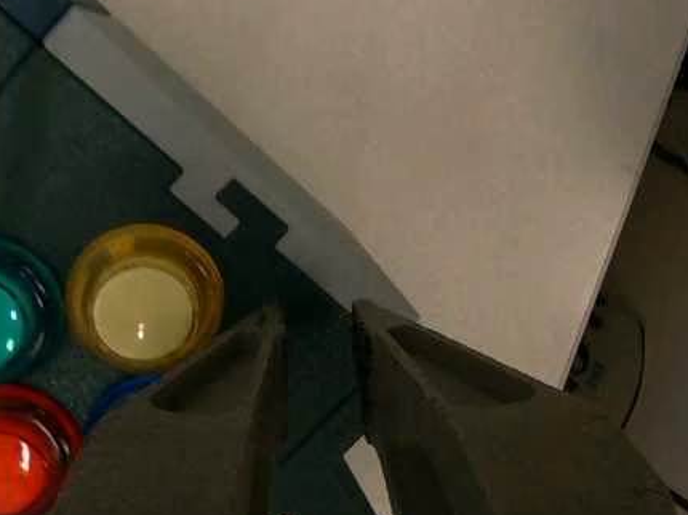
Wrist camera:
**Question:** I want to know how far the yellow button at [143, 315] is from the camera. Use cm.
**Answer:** 14.1 centimeters

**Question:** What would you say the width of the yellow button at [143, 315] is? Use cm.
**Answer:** 3.2 centimeters

